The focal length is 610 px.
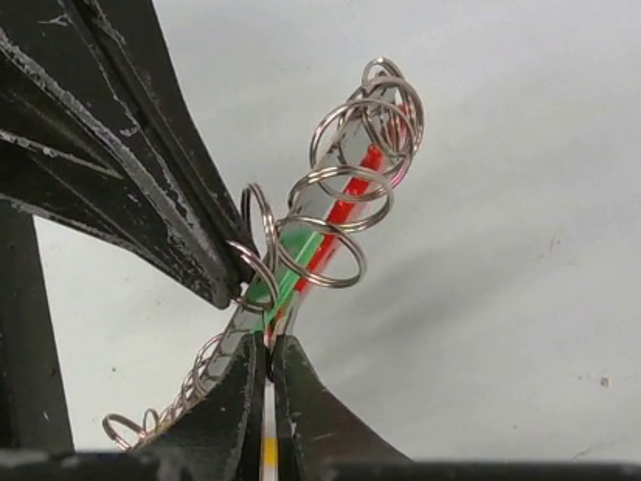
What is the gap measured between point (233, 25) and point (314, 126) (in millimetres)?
90

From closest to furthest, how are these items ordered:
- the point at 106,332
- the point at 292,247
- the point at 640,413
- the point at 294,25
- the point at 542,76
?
the point at 292,247 < the point at 640,413 < the point at 106,332 < the point at 542,76 < the point at 294,25

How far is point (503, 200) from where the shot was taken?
323mm

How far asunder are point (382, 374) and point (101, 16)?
8.44 inches

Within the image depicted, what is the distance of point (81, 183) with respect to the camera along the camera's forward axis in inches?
5.78

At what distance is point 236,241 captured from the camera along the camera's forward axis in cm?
14.0

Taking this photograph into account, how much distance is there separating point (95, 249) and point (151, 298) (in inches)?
1.77

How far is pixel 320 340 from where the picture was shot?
0.978 feet

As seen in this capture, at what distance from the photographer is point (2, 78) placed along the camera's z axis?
0.136m

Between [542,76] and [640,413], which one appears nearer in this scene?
[640,413]

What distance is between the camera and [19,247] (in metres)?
0.336

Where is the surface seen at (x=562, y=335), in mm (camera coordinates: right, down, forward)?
(114, 46, 293)

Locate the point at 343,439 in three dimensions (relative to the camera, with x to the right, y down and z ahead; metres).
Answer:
(0.003, 0.028, 0.083)

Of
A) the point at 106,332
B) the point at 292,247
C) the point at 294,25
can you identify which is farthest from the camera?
the point at 294,25

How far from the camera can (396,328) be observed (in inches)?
11.76

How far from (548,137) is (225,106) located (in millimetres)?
179

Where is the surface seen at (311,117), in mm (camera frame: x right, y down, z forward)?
(-6, -69, 349)

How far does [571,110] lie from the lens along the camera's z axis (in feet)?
1.122

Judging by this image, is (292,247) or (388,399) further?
(388,399)

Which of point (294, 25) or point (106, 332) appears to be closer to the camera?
point (106, 332)

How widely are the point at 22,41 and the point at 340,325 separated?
21.6cm

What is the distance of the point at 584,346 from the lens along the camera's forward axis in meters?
0.291

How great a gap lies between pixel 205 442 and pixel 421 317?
229mm
